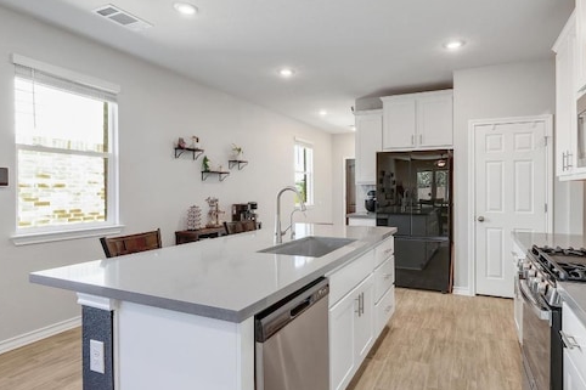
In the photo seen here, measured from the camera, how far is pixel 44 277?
1491mm

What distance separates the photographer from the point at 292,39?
340 centimetres

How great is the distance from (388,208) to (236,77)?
2.44 m

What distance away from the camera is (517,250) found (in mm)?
2594

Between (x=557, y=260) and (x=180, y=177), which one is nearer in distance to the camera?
(x=557, y=260)

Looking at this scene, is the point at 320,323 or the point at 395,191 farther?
the point at 395,191

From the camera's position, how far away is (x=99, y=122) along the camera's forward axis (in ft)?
12.2

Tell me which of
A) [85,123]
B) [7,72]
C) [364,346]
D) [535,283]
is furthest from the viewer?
[85,123]

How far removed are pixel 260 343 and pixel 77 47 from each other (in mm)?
3409

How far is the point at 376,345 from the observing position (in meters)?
2.76

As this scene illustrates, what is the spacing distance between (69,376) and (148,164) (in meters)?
2.18

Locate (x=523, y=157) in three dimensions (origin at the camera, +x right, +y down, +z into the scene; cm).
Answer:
(251, -41, 376)

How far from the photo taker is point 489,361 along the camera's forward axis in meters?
2.43

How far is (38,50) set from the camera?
321cm

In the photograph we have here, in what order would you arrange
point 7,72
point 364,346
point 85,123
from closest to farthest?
1. point 364,346
2. point 7,72
3. point 85,123

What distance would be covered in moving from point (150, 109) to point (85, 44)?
0.80 metres

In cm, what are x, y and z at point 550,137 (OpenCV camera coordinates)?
(272, -60, 364)

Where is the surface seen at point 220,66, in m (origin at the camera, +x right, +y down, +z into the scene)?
(-0.77, -1.40, 4.13)

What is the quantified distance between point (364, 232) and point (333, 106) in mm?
3509

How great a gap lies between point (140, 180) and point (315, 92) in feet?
8.48

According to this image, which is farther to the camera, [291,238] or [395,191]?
[395,191]

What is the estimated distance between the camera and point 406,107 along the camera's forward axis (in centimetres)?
470

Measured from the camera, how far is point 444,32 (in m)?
3.15
